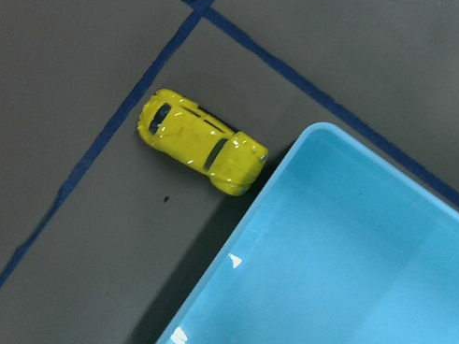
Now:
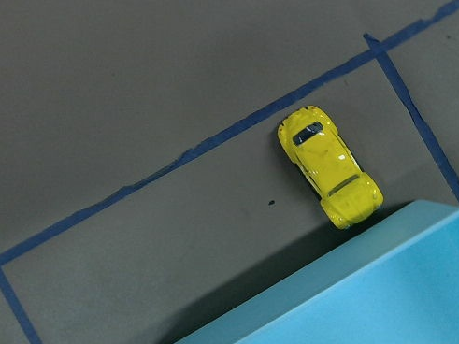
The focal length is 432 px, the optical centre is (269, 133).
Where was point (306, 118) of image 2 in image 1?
[155, 104]
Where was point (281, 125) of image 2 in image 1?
[139, 121]
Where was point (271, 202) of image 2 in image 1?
[166, 198]
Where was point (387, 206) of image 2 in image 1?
[274, 154]
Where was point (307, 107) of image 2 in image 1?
[156, 93]
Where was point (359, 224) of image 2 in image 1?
[255, 183]
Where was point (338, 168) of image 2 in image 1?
[201, 139]
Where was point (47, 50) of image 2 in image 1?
out of view
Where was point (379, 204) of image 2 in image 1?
[262, 156]
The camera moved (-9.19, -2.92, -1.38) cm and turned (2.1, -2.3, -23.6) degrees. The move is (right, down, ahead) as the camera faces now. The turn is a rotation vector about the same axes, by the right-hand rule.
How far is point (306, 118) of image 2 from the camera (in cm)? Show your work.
Same point in image 1: (155, 104)
Lens distortion: small
Corrected for the turn = (155, 104) rotated by (-2.1, 2.3, 23.6) degrees = (191, 80)
Shift in x = 191 − 306 = -115 px
Pixels from centre = 191 − 269 = -78 px
Depth = (focal length × move right − pixels from centre × move ahead) ÷ shift = (432 × (-9.19) − (-78) × (-1.38)) ÷ (-115) = (-3970.08 − 107.64) ÷ (-115) = -4077.72 ÷ (-115) = 35.5 cm
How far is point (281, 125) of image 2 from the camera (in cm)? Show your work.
Same point in image 1: (139, 121)
Lens distortion: small
Corrected for the turn = (139, 121) rotated by (-2.1, 2.3, 23.6) degrees = (170, 90)
Shift in x = 170 − 281 = -111 px
Pixels from centre = 170 − 269 = -99 px
Depth = (focal length × move right − pixels from centre × move ahead) ÷ shift = (432 × (-9.19) − (-99) × (-1.38)) ÷ (-111) = (-3970.08 − 136.62) ÷ (-111) = -4106.7 ÷ (-111) = 37.0 cm
